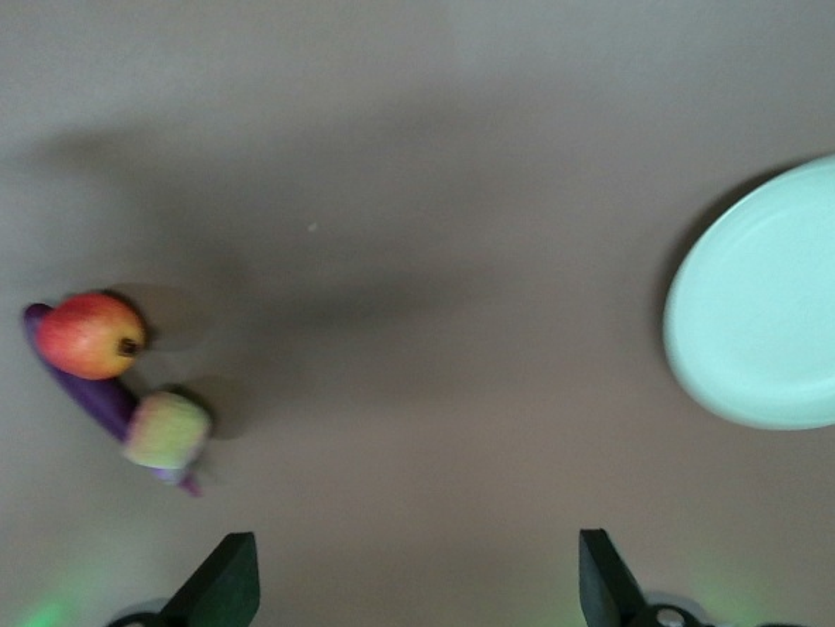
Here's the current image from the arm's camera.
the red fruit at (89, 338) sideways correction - 301 mm to the left
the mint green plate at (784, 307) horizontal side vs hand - Right
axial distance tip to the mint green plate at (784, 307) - 276 mm
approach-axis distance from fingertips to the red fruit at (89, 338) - 311 mm
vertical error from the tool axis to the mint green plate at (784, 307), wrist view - 55 mm up
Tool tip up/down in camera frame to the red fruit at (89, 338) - Up
